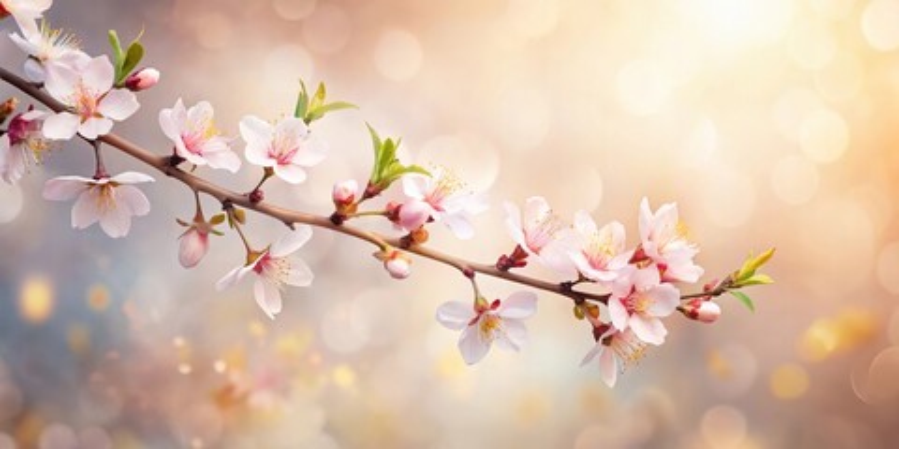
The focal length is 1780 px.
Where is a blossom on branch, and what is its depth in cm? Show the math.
Location: (102, 201)
Edges: (44, 193), (148, 206)
Size in the image = √((148 − 44)² + (206 − 193)²) = 105 px
Real size ≈ 3.3 cm
Distance = focal length × real size / size in the image = 1780 × 3.3 / 105 = 55.9 cm
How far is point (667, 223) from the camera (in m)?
0.565
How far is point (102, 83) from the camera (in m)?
0.536
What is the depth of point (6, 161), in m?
0.540
